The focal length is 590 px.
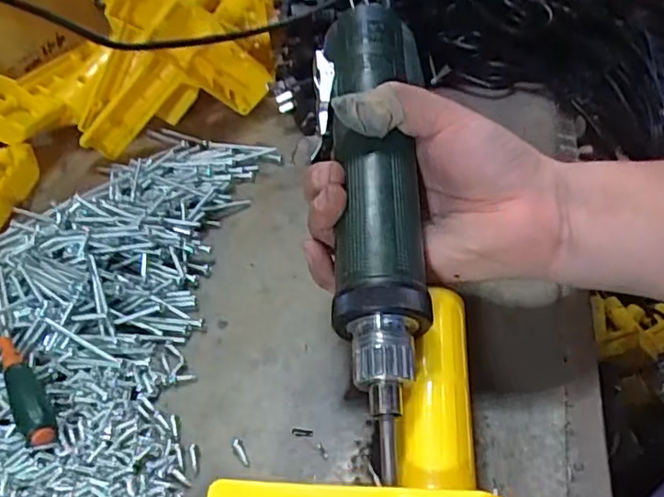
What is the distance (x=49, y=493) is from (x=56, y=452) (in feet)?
0.071

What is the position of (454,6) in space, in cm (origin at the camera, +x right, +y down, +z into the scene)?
(10.0, -19.8, 48.3)

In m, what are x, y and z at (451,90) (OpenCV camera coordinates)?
(0.105, -0.140, 0.520)

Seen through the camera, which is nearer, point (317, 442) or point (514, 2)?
point (317, 442)

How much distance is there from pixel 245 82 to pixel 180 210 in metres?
0.180

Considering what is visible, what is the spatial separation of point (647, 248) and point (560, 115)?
228 millimetres

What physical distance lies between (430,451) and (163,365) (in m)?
0.174

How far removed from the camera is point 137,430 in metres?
0.309

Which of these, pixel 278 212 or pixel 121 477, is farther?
pixel 278 212

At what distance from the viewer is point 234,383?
33.4 centimetres

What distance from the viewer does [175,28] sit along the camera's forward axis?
0.477 metres

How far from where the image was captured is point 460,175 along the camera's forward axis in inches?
10.72

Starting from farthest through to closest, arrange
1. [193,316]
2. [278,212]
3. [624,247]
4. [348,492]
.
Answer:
[278,212] → [193,316] → [624,247] → [348,492]

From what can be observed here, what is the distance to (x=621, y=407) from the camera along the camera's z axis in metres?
0.896

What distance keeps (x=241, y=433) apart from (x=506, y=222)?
0.171 meters

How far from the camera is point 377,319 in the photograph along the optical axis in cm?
24.0

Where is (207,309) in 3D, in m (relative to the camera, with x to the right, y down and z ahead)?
(-0.077, 0.038, 0.371)

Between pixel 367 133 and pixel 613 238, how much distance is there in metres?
0.123

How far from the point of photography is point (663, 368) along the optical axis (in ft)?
2.927

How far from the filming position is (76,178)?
509 millimetres

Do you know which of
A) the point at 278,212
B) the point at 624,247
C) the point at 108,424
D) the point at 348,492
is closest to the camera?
the point at 348,492

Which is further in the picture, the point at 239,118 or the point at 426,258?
the point at 239,118

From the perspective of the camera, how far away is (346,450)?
289mm
